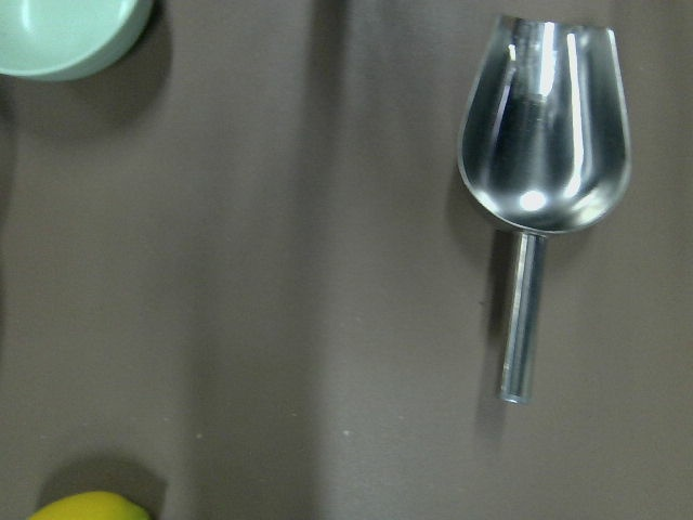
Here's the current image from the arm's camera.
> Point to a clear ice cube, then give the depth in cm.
I don't see any clear ice cube in this image.
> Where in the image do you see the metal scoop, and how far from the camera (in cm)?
x=540, y=141, 30.0 centimeters
